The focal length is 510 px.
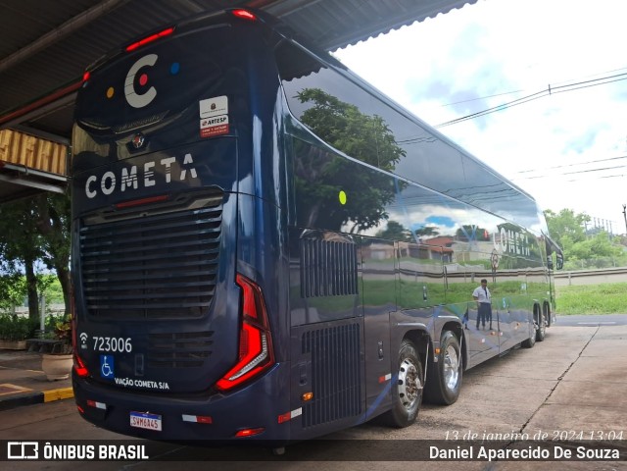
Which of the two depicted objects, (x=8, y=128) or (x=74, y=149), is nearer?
(x=74, y=149)

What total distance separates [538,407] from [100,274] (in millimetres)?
5736

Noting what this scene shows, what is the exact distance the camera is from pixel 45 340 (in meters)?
14.9

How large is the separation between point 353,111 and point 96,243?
9.59 feet

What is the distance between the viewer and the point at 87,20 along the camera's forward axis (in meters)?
6.71

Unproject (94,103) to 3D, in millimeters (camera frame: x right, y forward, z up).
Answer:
(-2106, 4867, 1267)

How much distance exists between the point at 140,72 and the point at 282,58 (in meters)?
1.30

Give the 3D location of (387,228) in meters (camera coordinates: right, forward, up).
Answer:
(0.83, 5.68, 0.08)

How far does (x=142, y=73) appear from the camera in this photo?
4531mm

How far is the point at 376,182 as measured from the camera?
220 inches

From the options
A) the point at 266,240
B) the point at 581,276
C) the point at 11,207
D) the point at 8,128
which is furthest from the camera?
the point at 581,276

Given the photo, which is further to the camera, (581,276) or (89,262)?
(581,276)

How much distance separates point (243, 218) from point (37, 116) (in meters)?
7.73

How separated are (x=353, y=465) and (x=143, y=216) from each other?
2.96 metres

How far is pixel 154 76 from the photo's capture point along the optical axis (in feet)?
14.6

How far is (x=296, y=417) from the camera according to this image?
395 cm

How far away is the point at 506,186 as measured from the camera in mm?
11141

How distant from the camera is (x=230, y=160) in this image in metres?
3.90

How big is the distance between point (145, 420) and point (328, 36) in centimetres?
559

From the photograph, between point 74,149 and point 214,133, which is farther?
point 74,149

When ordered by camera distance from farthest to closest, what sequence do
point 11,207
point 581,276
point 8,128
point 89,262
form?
point 581,276 → point 11,207 → point 8,128 → point 89,262

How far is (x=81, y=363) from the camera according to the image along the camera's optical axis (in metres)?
4.66

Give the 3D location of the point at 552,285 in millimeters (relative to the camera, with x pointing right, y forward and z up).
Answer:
(8101, 17188, -1680)
